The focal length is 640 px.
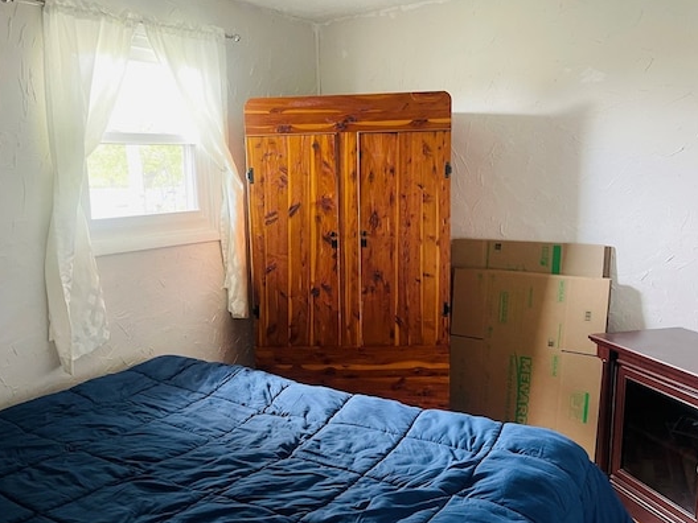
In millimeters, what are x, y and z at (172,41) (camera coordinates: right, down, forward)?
(-761, -948, 2751)

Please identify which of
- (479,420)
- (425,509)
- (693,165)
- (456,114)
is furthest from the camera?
(456,114)

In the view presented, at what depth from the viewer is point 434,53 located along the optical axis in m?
3.30

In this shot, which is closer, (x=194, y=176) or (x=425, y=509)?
(x=425, y=509)

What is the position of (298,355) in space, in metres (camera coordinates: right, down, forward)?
(-0.24, 0.45, 3.00)

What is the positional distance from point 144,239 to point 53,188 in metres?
0.47

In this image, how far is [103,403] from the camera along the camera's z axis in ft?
7.39

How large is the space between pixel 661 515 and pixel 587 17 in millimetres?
2073

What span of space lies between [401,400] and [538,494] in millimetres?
1386

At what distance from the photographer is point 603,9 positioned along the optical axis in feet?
9.28

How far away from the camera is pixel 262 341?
3.02 m

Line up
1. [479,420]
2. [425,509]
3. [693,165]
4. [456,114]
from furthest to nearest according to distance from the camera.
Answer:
[456,114] > [693,165] > [479,420] > [425,509]

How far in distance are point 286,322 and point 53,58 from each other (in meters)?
1.46

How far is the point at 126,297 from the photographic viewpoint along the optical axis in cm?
266

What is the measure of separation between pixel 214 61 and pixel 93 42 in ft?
2.10

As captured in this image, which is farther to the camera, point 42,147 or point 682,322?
point 682,322

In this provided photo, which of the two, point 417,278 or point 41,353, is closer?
point 41,353

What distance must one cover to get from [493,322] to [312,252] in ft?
3.18

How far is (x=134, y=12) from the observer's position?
8.59ft

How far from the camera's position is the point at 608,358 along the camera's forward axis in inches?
102

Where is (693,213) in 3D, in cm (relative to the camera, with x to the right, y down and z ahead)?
(141, -20, 268)

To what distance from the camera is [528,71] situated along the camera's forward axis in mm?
3059

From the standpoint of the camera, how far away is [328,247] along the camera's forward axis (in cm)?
292
